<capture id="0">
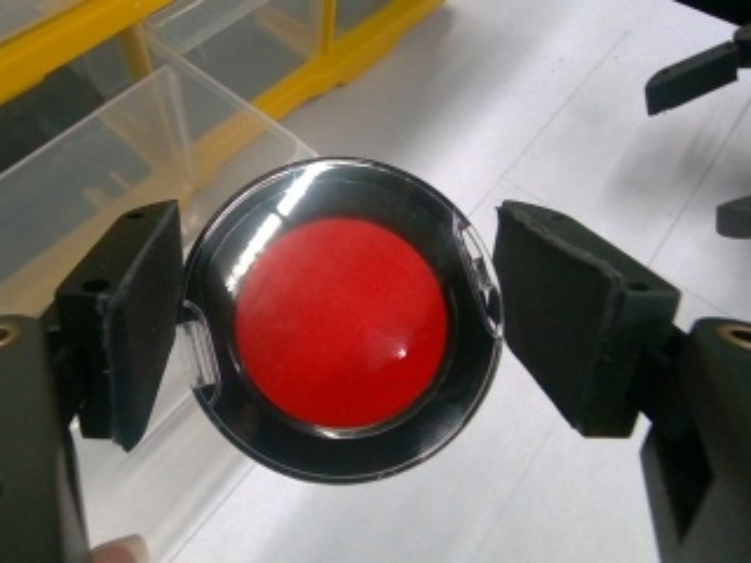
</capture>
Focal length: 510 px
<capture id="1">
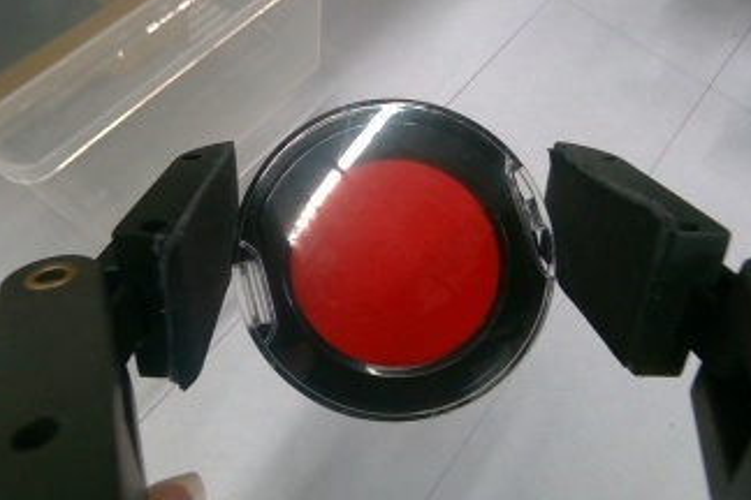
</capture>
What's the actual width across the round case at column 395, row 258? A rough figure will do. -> 6 cm.
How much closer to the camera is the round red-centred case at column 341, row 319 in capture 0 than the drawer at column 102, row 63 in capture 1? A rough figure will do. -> 3 cm.
